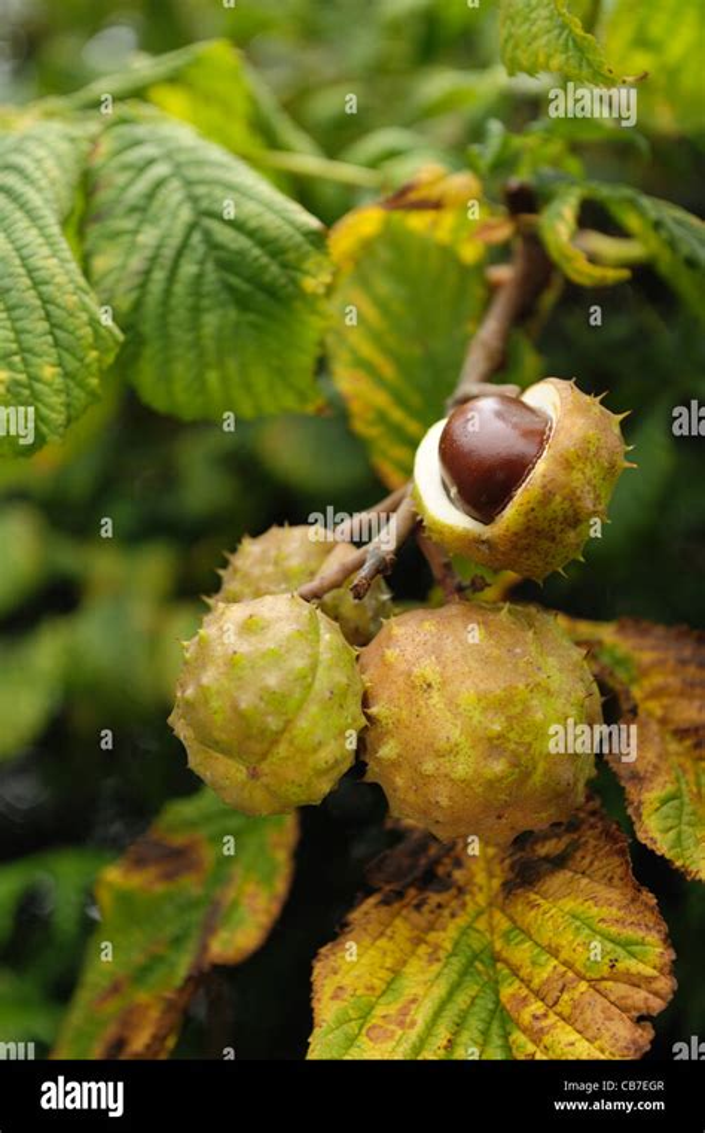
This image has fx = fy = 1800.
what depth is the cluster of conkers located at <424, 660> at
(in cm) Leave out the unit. 38.7
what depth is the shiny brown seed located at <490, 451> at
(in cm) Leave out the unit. 39.2
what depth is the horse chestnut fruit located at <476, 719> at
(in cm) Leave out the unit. 38.1
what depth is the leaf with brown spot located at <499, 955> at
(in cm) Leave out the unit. 42.0
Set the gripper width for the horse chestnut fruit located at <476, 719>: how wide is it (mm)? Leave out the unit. 52
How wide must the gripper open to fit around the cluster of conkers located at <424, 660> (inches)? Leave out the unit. 4.5
